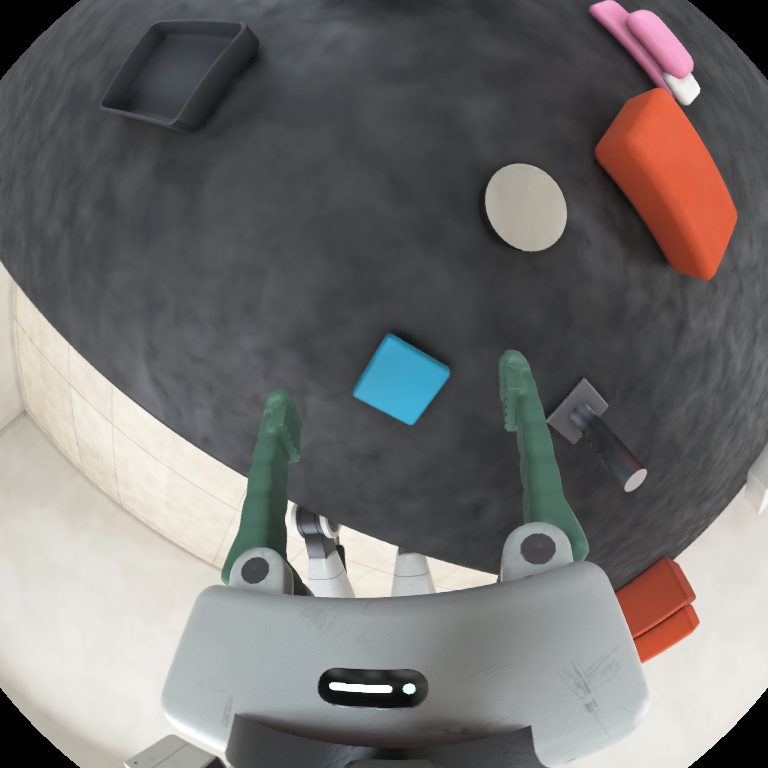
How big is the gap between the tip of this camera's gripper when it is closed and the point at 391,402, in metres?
0.03

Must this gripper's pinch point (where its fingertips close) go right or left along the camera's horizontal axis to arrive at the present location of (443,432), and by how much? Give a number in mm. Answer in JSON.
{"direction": "right", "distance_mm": 40}

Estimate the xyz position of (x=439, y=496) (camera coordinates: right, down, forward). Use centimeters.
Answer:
(5.2, 10.6, 26.0)

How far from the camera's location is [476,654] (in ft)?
0.11

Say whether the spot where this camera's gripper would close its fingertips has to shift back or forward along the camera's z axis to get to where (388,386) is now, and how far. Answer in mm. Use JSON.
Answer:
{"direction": "forward", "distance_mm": 21}

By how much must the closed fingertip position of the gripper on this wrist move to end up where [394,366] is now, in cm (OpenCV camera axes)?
(0.0, -1.7, 1.4)

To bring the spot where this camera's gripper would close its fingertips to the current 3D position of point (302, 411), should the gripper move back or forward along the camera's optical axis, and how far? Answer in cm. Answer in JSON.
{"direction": "forward", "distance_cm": 4.6}

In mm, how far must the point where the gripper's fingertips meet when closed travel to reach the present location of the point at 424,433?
66

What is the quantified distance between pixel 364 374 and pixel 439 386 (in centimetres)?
5.1

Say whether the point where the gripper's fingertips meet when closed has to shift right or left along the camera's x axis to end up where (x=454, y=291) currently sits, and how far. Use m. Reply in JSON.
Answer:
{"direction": "right", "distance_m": 0.038}

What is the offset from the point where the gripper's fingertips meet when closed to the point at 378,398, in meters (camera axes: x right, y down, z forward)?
(-0.011, 0.005, 0.025)

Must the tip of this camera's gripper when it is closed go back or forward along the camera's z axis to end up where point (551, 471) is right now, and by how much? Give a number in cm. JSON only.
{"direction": "back", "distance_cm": 9.4}

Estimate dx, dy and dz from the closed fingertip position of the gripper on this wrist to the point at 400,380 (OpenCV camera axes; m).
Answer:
(0.004, -0.008, 0.018)

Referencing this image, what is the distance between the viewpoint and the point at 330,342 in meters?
0.20

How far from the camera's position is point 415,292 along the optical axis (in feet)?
0.59

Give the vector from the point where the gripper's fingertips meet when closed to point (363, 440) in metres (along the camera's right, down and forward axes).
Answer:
(-0.023, 0.040, 0.056)

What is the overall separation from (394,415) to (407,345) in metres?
0.05

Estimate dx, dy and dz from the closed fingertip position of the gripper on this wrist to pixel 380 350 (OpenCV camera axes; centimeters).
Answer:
(-0.9, -2.7, 1.0)

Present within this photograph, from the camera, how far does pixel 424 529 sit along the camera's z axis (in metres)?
0.28

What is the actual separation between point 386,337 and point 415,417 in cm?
6.1
